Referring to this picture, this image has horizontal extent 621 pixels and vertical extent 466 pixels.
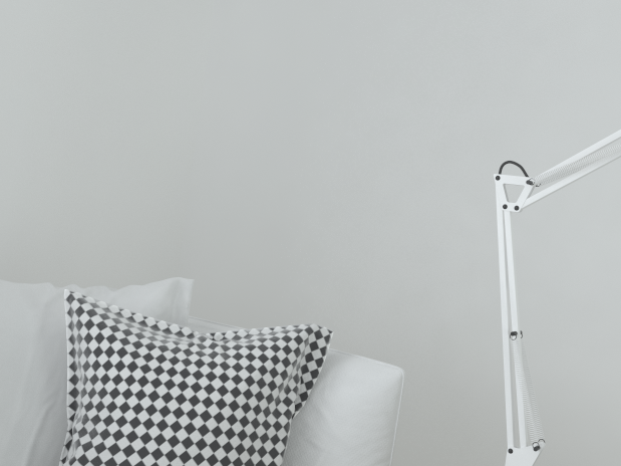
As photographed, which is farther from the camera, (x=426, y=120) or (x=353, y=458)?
(x=426, y=120)

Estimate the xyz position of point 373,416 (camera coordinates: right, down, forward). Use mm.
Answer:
(106, 305, 1496)

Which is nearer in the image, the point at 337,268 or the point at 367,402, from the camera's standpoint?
the point at 367,402

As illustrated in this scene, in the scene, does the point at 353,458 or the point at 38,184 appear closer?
the point at 353,458

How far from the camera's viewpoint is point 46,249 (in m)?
2.19

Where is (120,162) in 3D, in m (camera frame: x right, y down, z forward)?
(-0.50, -0.19, 2.36)

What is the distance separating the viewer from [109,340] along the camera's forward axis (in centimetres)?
142

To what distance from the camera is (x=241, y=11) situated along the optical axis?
254 centimetres

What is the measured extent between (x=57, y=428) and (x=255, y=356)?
13.7 inches

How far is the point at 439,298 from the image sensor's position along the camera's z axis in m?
2.18

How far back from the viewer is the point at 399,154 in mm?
2253

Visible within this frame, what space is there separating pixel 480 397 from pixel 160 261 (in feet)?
3.22

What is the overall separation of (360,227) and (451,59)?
49 cm

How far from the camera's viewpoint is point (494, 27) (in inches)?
84.0

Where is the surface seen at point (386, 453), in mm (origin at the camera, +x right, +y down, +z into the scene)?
(128, 367, 1501)

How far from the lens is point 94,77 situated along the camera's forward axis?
7.35 ft

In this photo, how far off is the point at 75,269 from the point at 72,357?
85 cm

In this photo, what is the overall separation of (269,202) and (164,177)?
311 mm

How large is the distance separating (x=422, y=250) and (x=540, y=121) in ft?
1.40

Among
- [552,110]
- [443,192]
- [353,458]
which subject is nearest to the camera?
[353,458]

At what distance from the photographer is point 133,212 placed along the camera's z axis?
243cm

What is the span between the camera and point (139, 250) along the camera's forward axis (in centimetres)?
247

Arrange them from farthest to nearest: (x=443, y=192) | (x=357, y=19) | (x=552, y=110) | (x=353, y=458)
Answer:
(x=357, y=19), (x=443, y=192), (x=552, y=110), (x=353, y=458)
